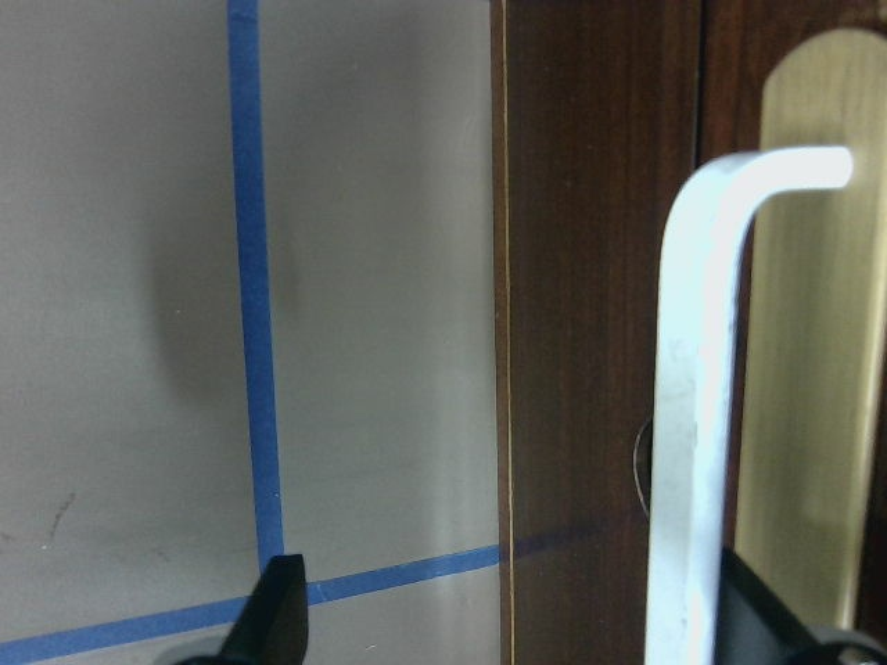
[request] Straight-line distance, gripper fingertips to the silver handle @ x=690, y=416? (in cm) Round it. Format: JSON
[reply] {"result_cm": 7}
